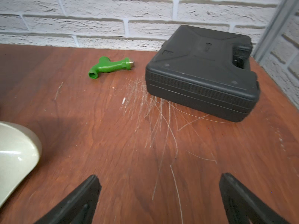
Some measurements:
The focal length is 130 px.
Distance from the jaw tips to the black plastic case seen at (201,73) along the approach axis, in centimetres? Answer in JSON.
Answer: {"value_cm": 14.3}
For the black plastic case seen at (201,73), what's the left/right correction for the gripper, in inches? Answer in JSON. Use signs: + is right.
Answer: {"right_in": 2.5}
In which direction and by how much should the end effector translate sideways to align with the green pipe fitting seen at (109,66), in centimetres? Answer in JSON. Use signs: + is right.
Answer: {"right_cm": -12.2}
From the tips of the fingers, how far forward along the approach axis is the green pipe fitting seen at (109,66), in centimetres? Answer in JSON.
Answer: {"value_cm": 24.2}
